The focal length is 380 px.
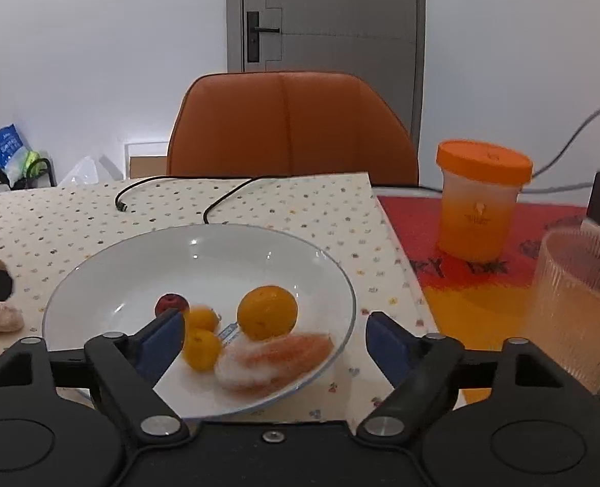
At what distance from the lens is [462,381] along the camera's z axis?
0.085 m

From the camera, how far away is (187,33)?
1475mm

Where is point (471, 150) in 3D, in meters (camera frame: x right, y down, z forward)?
(0.173, -0.091, 0.348)

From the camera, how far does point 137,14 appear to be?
140.4 cm

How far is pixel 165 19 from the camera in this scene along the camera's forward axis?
1432 mm

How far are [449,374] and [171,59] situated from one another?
1.797 meters

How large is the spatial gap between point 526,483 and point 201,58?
1.795 metres

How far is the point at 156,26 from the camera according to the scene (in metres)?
1.443

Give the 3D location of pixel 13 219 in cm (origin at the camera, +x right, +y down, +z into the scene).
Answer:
(-40.2, -2.9, 42.6)

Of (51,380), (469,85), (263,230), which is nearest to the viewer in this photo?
(51,380)

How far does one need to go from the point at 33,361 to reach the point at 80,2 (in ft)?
6.537

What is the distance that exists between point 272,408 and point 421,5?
5.872ft

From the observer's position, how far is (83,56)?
57.78 inches

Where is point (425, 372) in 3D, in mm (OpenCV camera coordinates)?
(28, 29, 78)

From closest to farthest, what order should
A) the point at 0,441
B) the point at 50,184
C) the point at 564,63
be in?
the point at 0,441, the point at 564,63, the point at 50,184

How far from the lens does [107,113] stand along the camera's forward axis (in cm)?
161.3

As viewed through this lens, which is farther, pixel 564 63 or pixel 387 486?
pixel 564 63

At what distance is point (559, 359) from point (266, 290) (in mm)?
187

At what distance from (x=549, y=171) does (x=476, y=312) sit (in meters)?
0.734

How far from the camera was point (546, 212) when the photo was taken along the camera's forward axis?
49.0cm

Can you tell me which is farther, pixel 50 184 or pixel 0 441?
pixel 50 184

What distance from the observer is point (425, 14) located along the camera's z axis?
1442 millimetres
